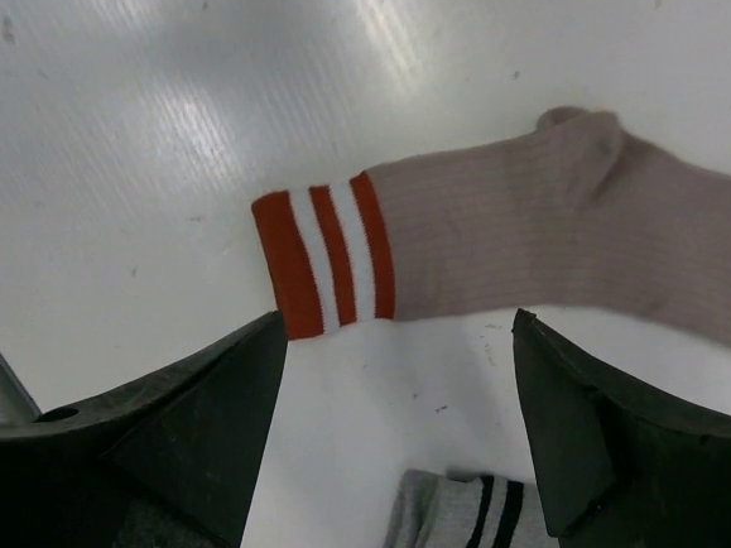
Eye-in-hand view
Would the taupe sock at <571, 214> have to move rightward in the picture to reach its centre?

No.

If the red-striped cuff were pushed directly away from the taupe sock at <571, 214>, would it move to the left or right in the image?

Left.

